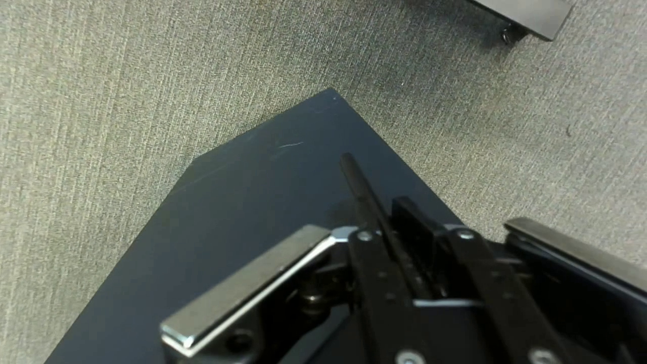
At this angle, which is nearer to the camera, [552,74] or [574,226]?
[552,74]

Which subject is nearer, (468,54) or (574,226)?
(468,54)

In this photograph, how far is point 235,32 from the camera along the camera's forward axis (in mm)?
751

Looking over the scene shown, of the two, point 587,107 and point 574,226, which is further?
point 574,226

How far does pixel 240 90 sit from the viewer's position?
0.793m

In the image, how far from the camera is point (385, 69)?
80.2 centimetres

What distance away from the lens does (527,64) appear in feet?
2.697

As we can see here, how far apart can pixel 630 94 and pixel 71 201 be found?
131.4 centimetres

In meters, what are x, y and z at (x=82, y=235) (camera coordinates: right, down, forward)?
(-0.571, 0.125, 0.878)

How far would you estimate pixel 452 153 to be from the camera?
0.885 m

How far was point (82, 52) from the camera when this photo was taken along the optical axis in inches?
29.15

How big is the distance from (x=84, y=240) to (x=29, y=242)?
12.2cm

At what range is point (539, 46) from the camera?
809mm

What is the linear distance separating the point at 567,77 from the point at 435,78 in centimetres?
30.5

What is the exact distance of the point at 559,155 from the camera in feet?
2.985

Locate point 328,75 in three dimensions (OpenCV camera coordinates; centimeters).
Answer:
(1.1, -23.1, 79.8)

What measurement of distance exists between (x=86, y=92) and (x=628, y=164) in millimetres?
1272

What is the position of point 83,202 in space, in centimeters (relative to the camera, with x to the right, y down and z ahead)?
(-55.1, 4.5, 85.1)

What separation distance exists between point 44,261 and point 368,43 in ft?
2.991

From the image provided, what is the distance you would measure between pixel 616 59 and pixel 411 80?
18.36 inches

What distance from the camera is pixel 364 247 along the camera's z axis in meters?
0.113
